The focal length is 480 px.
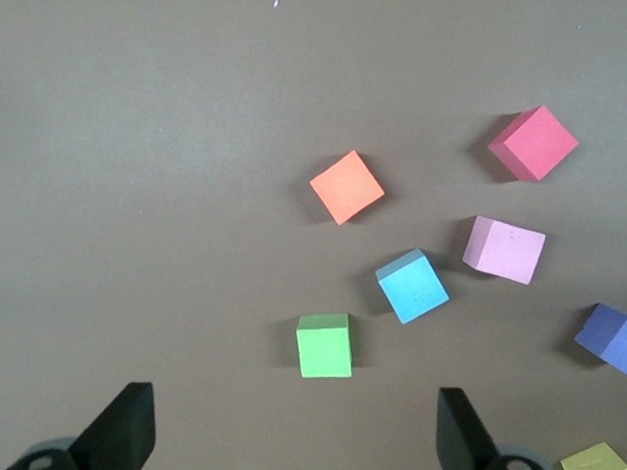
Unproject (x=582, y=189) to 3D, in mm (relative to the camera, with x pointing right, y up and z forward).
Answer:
(333, 56, 582)

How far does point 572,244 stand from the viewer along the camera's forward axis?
59.1 centimetres

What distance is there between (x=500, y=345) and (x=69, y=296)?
1.848 ft

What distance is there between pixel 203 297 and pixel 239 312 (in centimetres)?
5.0

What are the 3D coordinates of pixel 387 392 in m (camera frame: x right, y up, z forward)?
(0.097, -0.205, 0.628)

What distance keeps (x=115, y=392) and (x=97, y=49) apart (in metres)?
0.441

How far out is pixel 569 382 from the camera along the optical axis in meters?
0.613

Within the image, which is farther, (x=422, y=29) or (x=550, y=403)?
(x=550, y=403)

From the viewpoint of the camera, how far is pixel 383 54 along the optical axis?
0.574m

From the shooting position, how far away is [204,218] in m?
0.612

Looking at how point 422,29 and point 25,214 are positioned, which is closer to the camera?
point 422,29

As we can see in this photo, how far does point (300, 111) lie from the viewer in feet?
1.931

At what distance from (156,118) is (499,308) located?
0.493m

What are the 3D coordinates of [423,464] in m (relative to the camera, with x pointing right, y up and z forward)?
(0.147, -0.306, 0.638)

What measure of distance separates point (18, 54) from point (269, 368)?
1.655 feet

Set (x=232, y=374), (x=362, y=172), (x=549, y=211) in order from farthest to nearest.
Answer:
(x=232, y=374)
(x=549, y=211)
(x=362, y=172)

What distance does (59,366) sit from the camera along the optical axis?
64.9cm

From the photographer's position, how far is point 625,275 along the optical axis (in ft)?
1.942

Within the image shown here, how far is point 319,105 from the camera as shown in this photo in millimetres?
586

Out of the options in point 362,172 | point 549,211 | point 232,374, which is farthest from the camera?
point 232,374

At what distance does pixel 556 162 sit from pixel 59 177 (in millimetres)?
598

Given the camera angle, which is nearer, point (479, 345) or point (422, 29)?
point (422, 29)

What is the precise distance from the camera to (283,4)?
1.883ft
